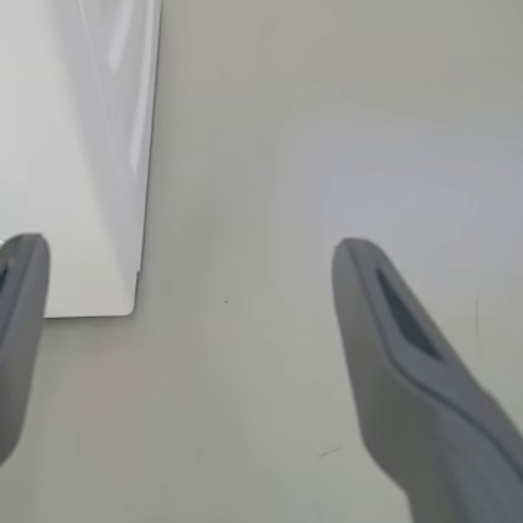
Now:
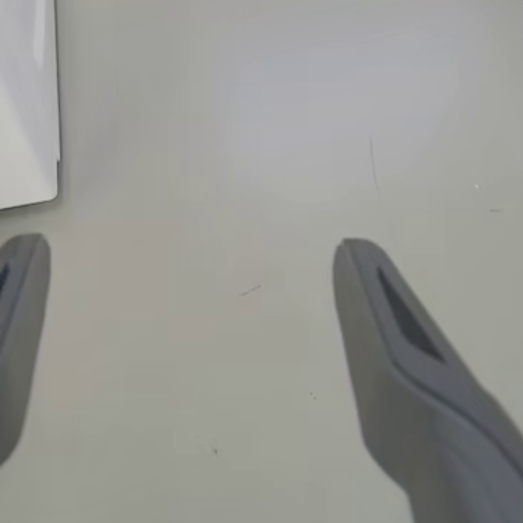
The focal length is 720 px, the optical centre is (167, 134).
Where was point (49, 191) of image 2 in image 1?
[125, 305]
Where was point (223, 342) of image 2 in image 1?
[296, 515]
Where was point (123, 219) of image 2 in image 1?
[200, 350]
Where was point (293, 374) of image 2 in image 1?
out of view
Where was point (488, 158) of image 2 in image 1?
out of view
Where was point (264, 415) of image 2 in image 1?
out of view
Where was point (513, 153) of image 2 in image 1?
out of view
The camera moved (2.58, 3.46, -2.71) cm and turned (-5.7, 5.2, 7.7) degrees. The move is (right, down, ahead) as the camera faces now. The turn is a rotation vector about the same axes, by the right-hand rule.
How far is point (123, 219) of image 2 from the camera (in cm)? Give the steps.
Match in image 1: (200, 350)
Lens distortion: small
With the camera's turn undone = (200, 350) rotated by (5.7, -5.2, -7.7) degrees = (158, 272)
Parallax in y = 272 − 219 = 53 px
Pixels from centre = 272 − 134 = 138 px
Depth = (focal length × move down − pixels from centre × move ahead) / parallax = (720 × 3.46 − 138 × (-2.71)) / 53 = (2491.2 − (-373.98)) / 53 = 2865.18 / 53 = 54.1 cm
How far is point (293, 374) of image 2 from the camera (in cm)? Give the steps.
Match in image 1: out of view, so can't triangulate
Depth by eye ≈ 44.6 cm
